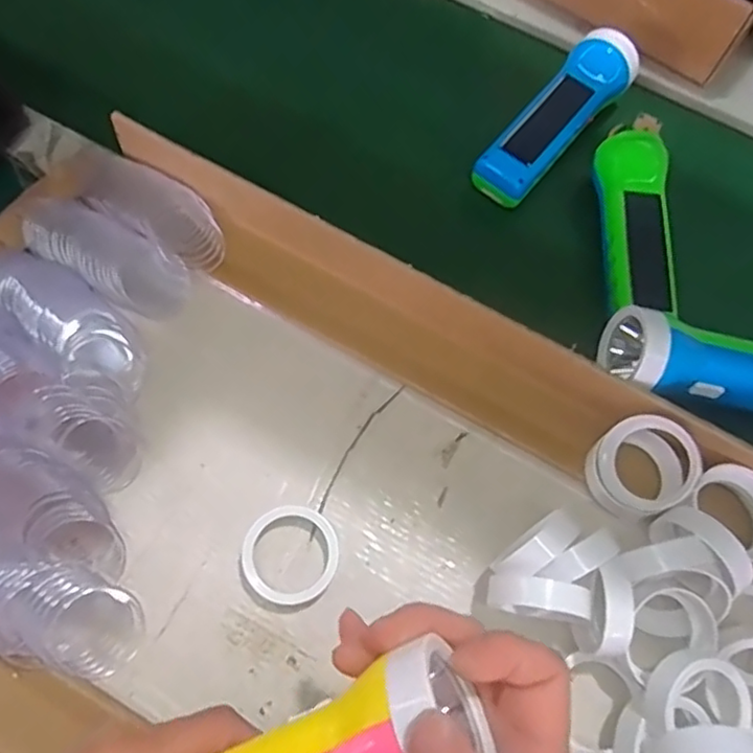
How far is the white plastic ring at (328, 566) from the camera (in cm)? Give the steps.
Opposite edges: (289, 504), (289, 608)
Actual span: about 5.9 cm
Span in the image = 608 - 504 = 104 px
Focal length: about 640 px
Depth = focal length * actual span / span in the image = 640 * 5.9 / 104 = 36.3 cm
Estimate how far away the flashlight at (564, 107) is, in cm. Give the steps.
Opposite edges: (627, 38), (486, 196)
Actual span: about 16.6 cm
Span in the image = sqrt((627 - 486)^2 + (196 - 38)^2) = 212 px
Depth = focal length * actual span / span in the image = 640 * 16.6 / 212 = 50.1 cm
